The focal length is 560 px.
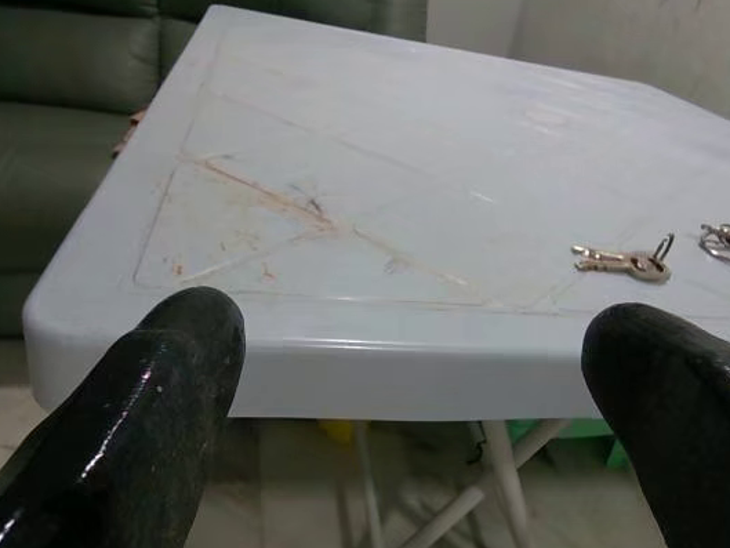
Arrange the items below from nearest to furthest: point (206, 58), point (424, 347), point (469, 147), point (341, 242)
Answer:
1. point (424, 347)
2. point (341, 242)
3. point (469, 147)
4. point (206, 58)

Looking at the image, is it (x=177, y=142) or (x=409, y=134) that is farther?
(x=409, y=134)

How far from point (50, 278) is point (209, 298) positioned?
165mm

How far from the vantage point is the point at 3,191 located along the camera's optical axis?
35.93 inches

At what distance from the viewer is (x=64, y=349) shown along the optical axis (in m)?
0.20

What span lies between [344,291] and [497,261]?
9.9cm

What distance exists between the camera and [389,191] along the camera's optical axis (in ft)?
1.21

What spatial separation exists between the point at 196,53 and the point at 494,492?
589 mm

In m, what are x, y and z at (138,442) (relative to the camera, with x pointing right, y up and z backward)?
(-0.025, -0.019, -0.063)

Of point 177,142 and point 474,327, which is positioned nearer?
point 474,327

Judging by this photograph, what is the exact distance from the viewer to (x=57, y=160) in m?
0.96

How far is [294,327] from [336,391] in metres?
0.03

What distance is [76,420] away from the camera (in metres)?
0.06

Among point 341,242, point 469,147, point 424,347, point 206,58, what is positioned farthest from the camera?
point 206,58

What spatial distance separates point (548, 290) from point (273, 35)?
0.59m

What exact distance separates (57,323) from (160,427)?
0.527 ft

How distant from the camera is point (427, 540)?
705 millimetres

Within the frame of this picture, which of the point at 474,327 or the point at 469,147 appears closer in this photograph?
the point at 474,327

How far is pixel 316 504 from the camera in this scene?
96.6 cm

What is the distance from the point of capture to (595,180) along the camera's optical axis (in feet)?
1.52

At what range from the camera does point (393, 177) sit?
1.273ft

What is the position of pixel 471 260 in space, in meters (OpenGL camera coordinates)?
(0.059, 0.008, -0.306)

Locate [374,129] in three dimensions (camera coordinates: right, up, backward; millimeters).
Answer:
(9, 123, -474)
